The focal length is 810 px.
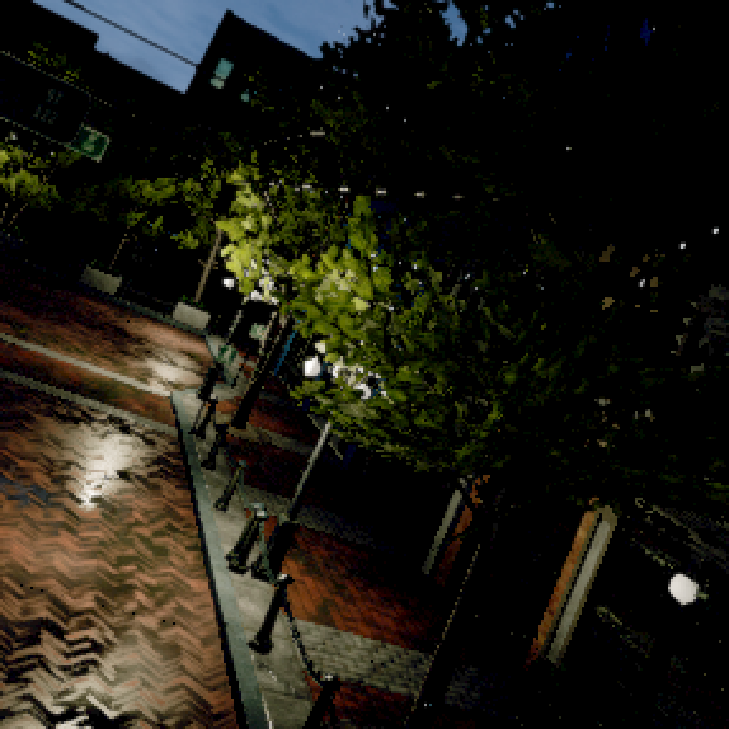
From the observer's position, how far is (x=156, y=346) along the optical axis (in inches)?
1055

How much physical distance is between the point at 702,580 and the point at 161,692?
6.16 meters

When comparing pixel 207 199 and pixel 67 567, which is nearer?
pixel 67 567

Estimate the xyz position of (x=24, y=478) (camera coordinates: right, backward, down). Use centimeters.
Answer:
(-478, -1272, 147)

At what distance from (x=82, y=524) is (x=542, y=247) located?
28.3ft

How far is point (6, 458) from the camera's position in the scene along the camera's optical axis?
13172 mm

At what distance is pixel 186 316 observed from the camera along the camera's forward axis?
32.9m

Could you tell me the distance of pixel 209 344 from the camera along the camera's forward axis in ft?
101

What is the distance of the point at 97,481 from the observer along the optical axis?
544 inches

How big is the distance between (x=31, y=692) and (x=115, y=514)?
4.68 meters

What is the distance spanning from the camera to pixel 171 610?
10804 mm

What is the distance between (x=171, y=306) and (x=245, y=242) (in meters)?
13.5

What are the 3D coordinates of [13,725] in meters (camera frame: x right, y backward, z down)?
(-2.85, -7.80, 2.88)

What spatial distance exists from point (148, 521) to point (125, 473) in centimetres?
182

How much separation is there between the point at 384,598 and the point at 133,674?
5.34m

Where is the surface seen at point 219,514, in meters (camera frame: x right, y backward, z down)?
(-2.25, -14.23, 2.28)

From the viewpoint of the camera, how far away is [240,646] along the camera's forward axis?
406 inches

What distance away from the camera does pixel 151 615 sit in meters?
10.5

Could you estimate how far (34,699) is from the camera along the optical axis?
8222 mm
